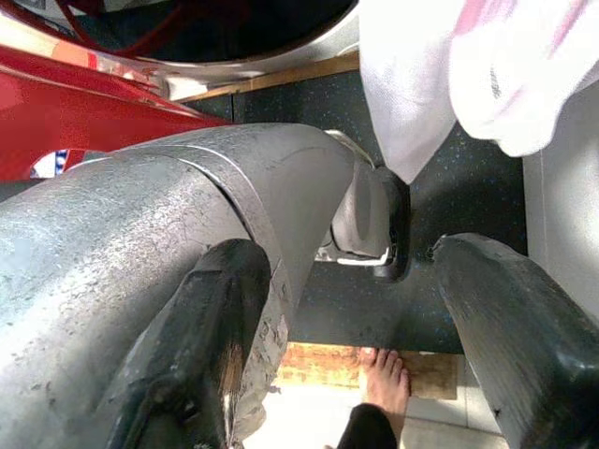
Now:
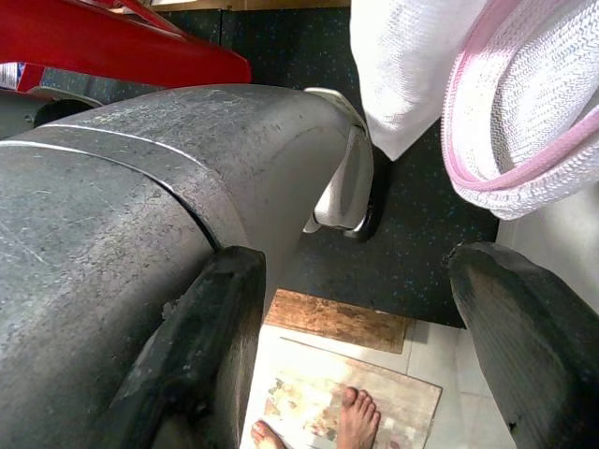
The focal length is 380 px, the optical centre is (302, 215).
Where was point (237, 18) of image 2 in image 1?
[246, 97]
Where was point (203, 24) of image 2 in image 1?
[217, 107]
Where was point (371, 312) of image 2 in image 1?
[416, 356]
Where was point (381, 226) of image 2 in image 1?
[409, 263]
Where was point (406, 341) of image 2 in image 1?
[459, 386]
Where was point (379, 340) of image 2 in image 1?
[430, 386]
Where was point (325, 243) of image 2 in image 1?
[356, 289]
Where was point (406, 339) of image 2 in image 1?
[459, 383]
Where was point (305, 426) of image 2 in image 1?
out of view
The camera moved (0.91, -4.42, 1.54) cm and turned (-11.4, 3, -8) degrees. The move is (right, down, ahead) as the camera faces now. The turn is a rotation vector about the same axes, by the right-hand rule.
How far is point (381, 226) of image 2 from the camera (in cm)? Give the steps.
Same point in image 1: (409, 263)
Lens distortion: small
With the camera's turn undone = (409, 263) rotated by (11.4, -3, 8) degrees = (385, 200)
Disparity in y = 200 - 226 = -26 px
Pixels from centre = 200 - 215 = -15 px
Depth = (focal length × move down - pixels from centre × move ahead) / disparity = (380 × (-4.42) - (-15) × 1.54) / (-26) = (-1679.6 - (-23.1)) / (-26) = -1656.5 / (-26) = 63.7 cm
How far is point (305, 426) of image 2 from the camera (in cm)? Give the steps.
Same point in image 1: out of view, so can't triangulate
Depth ≈ 85.7 cm
